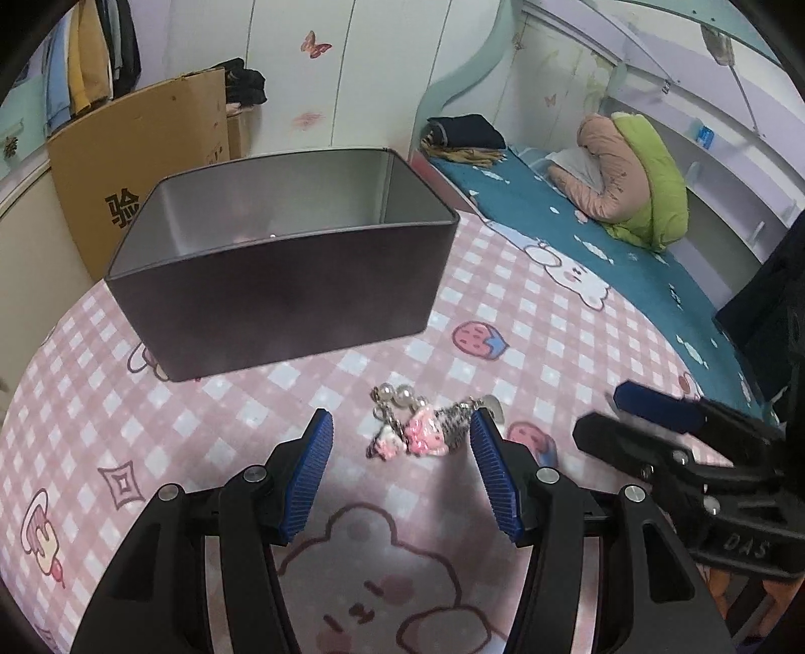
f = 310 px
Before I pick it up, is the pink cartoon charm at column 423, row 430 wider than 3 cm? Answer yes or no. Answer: No
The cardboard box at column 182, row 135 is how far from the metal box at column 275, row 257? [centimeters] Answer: 65.5 cm
